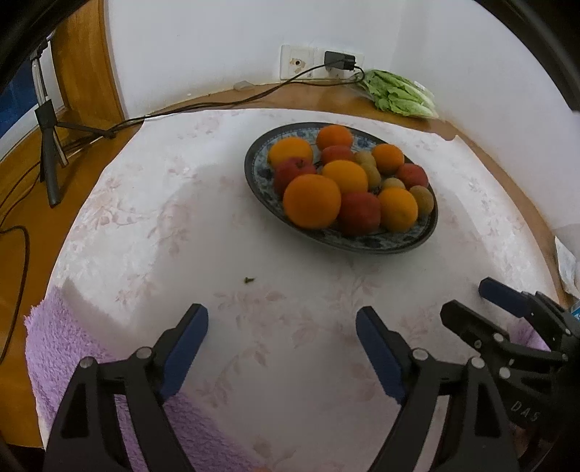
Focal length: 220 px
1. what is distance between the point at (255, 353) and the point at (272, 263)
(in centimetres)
about 5.7 centimetres
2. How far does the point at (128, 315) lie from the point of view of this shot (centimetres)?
about 11.2 centimetres
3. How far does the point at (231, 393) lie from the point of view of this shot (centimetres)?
about 9.6 centimetres
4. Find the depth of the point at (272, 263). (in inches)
about 5.6 inches
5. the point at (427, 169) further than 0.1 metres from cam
yes
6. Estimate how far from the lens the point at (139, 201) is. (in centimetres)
about 16.6 centimetres
